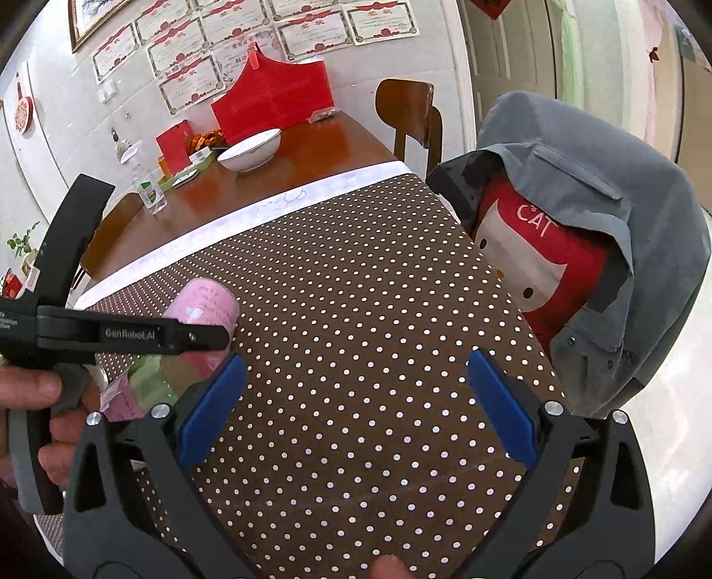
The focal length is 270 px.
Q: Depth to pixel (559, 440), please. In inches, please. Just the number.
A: 2
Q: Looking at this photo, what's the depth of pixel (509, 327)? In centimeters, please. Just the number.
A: 17
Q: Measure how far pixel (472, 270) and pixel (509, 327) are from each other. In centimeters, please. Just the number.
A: 6
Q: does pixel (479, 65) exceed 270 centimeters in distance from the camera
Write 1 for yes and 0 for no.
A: 0
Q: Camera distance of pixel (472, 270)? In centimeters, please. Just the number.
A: 21
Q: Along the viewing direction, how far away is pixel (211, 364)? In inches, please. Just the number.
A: 7
